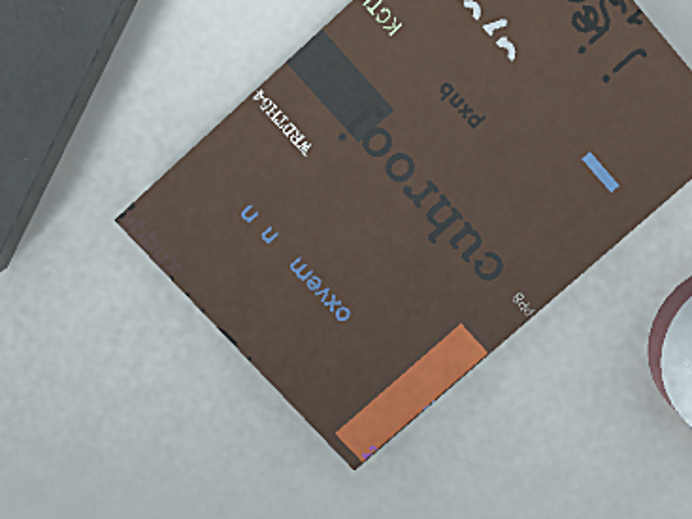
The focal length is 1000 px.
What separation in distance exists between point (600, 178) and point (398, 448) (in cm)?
12.2

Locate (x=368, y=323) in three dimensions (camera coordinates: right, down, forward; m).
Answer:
(0.008, 0.022, 0.350)

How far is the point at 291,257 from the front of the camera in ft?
1.131

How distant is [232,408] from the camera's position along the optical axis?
365mm

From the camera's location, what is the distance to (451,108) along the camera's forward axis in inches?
13.23

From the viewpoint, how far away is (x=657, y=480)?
37.4 cm

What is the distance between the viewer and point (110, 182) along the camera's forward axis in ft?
1.144

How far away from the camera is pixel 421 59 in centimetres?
33.3

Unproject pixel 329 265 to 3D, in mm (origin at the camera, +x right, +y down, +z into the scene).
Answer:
(-6, 2, 346)

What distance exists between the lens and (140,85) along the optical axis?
343mm

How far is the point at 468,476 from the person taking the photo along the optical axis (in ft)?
1.221
